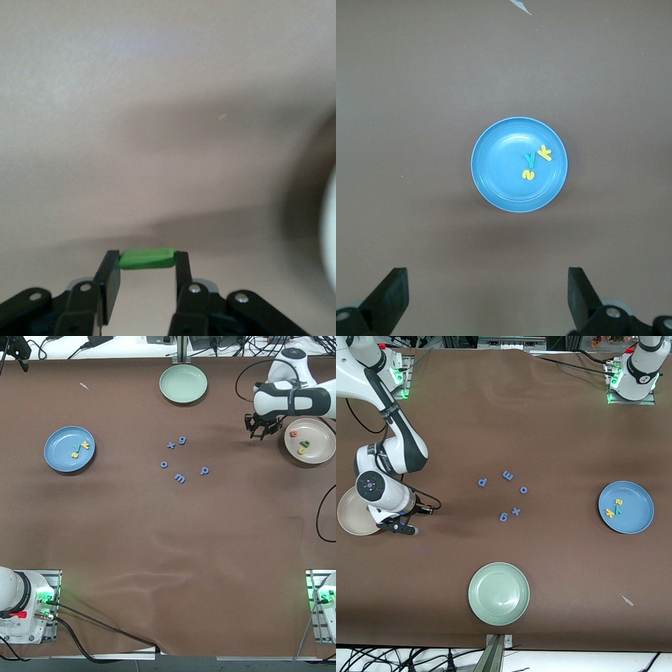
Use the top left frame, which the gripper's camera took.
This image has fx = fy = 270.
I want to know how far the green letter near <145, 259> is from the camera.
approximately 0.149 m
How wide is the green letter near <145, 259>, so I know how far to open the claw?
approximately 0.011 m
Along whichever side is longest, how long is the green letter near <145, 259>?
approximately 0.032 m
